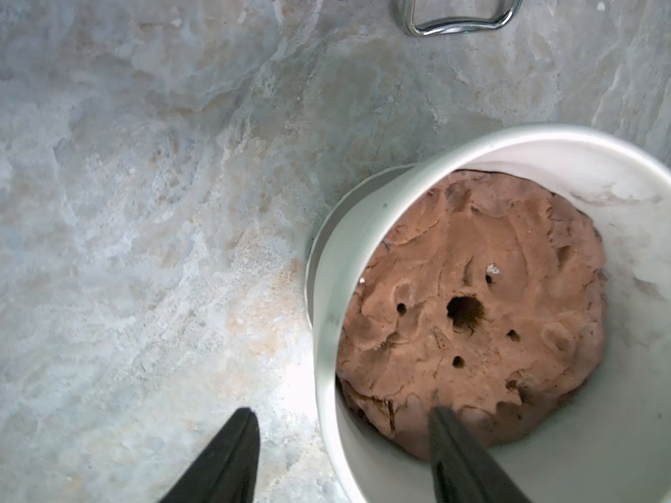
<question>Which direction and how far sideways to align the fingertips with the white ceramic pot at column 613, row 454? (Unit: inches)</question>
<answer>Should be 5.9 inches right.</answer>
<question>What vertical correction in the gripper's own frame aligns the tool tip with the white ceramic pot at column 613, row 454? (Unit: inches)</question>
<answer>It's 3.1 inches down in the gripper's frame.</answer>
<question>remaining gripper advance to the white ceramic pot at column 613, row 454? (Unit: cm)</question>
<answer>3.6 centimeters from the fingertips.</answer>
